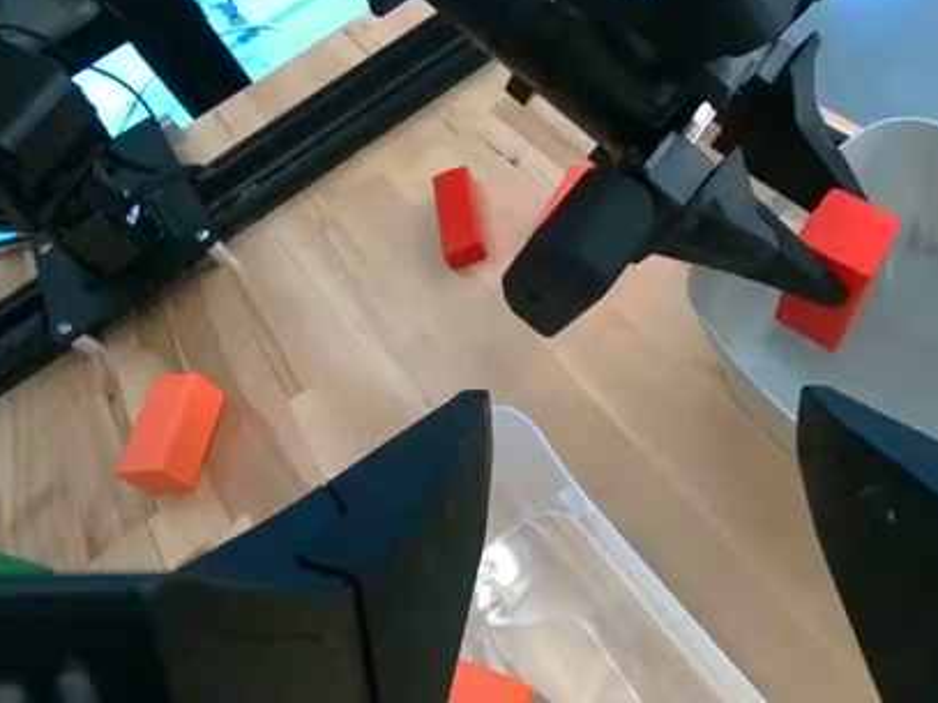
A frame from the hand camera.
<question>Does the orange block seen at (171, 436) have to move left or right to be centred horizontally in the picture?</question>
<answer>right</answer>
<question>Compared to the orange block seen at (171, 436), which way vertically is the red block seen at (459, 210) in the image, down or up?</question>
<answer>up</answer>
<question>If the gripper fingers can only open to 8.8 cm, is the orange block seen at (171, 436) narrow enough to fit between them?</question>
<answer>yep</answer>
